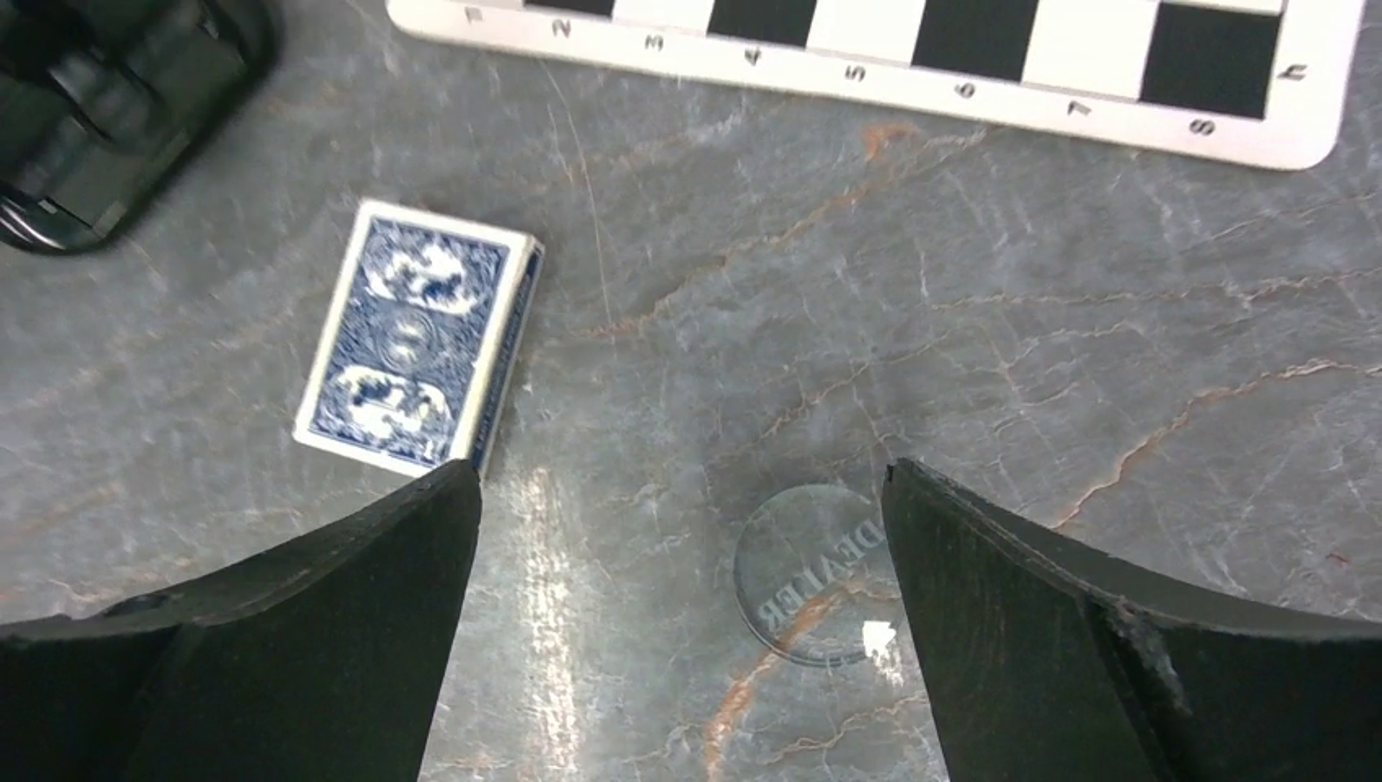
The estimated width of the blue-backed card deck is seven centimetres.
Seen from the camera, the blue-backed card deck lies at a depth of twenty-four centimetres.
